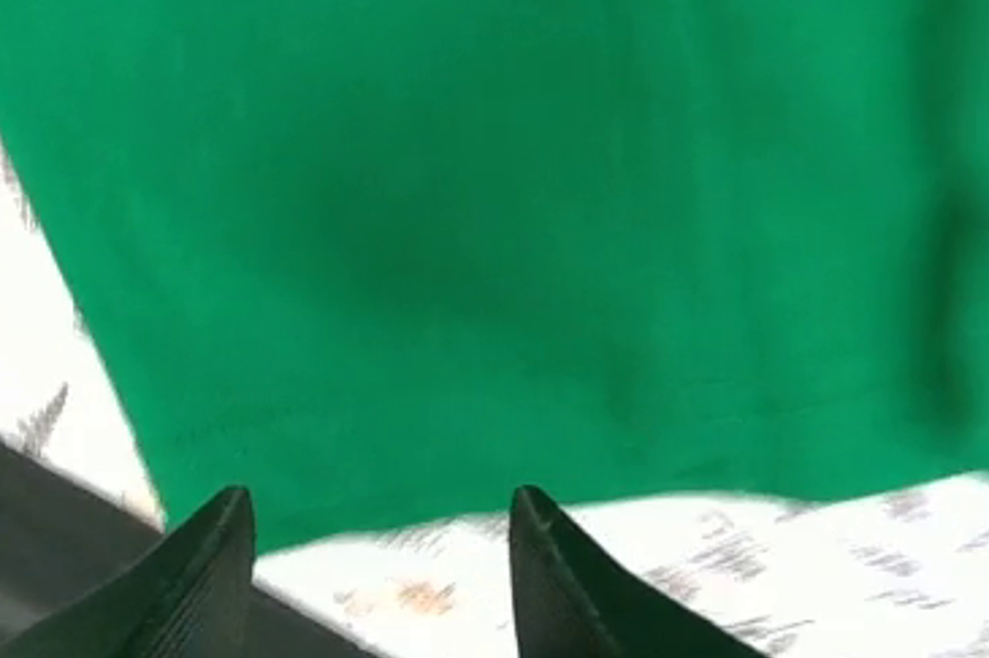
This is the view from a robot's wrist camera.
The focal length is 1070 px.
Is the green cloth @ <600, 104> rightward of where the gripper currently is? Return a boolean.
True
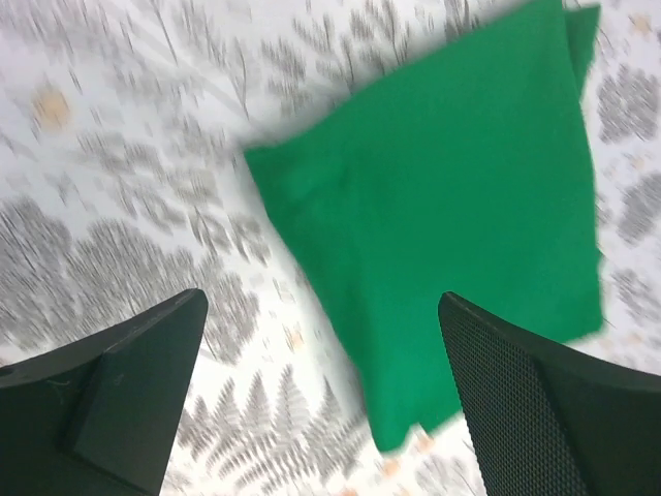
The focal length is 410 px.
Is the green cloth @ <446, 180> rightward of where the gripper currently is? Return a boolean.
True
